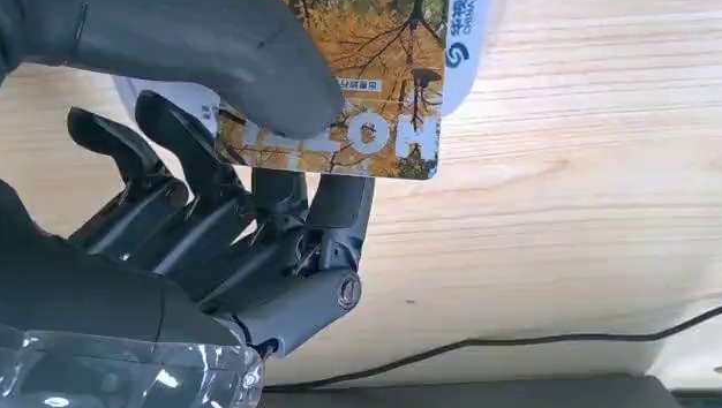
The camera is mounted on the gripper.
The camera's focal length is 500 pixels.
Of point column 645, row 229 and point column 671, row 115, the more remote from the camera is point column 645, row 229.
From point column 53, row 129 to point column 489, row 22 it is 195 millimeters.
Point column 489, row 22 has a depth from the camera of 191 millimeters.
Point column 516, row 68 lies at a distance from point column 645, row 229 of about 146 millimeters.
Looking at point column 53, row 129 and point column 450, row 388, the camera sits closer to point column 53, row 129.
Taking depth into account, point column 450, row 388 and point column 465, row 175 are 226 millimeters apart.
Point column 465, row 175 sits 249 millimeters from the camera.
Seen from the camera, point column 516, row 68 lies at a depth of 207 millimeters.
